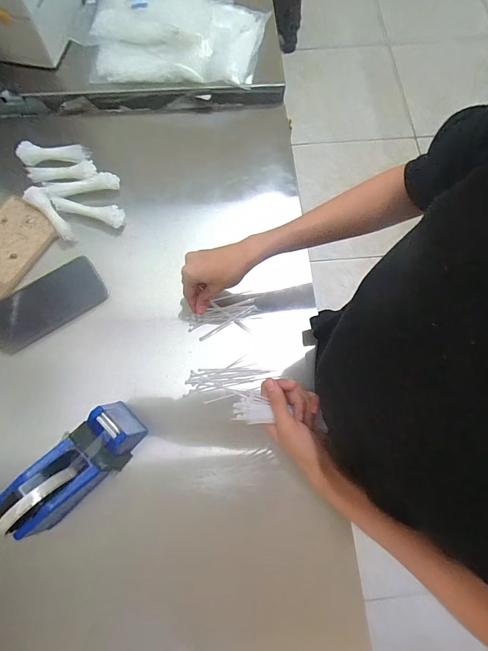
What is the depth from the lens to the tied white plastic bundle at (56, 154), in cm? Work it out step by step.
Opposite edges: (15, 153), (91, 153)
Real span parallel to the image plane: about 12.8 cm
Span in pixels = 91 - 15 = 76 px
Focal length: about 330 px
Depth = focal length * real span / span in pixels = 330 * 12.8 / 76 = 55.6 cm
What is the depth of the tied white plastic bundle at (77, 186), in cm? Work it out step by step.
Opposite edges: (43, 191), (119, 179)
Real span parallel to the image plane: about 12.5 cm
Span in pixels = sqrt((119 - 43)^2 + (191 - 179)^2) = 77 px
Depth = focal length * real span / span in pixels = 330 * 12.5 / 77 = 53.6 cm
